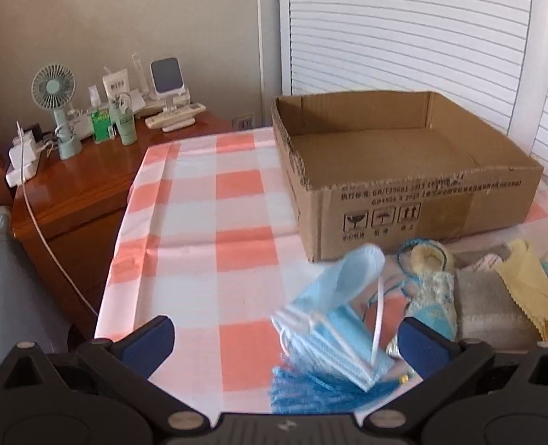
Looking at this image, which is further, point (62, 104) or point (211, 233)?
point (62, 104)

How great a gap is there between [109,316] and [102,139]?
553 millimetres

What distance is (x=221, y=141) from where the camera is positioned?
496 mm

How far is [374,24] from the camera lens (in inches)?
25.88

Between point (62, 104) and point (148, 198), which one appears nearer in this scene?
point (148, 198)

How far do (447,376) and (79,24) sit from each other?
974 millimetres

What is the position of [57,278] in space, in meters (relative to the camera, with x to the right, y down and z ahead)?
(-0.414, 0.102, 0.554)

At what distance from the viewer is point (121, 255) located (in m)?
0.318

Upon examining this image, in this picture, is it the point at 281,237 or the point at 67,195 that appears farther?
the point at 67,195

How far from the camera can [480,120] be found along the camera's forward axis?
14.11 inches

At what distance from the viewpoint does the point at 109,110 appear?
629 mm

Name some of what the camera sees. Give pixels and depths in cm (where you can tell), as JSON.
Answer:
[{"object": "cardboard box", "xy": [406, 173]}, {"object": "blue face mask", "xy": [337, 320], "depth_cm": 23.5}]

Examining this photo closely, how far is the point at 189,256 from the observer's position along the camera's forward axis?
30.9 centimetres

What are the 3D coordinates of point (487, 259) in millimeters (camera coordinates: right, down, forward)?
(181, 30, 251)

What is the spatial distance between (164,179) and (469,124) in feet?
1.318

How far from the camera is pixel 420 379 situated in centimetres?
20.0

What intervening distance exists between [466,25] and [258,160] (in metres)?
0.460

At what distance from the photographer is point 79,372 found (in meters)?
0.081
